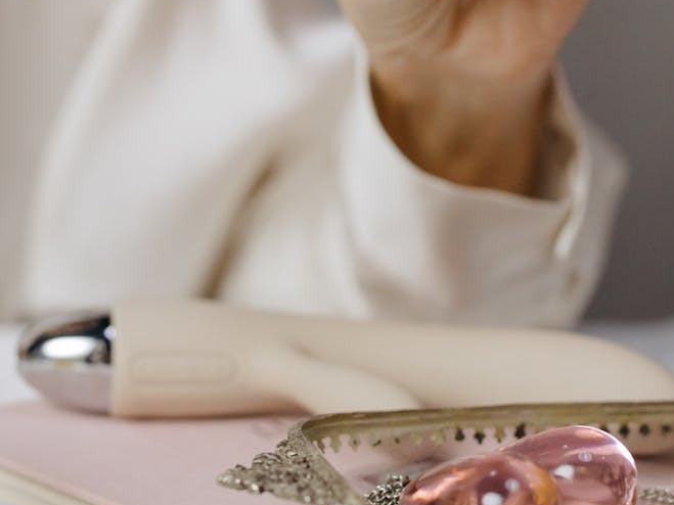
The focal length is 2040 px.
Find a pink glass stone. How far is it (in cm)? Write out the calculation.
Position in the image: (480, 489)
Opposite edges: (400, 496), (554, 484)
Span in the image = sqrt((554 - 400)**2 + (496 - 484)**2) = 154 px
Real span ~ 3.3 cm
Depth = focal length * real span / span in the image = 2040 * 3.3 / 154 = 43.7 cm
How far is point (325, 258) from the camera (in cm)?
78.8
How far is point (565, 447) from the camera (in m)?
0.458
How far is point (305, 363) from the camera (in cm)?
57.8
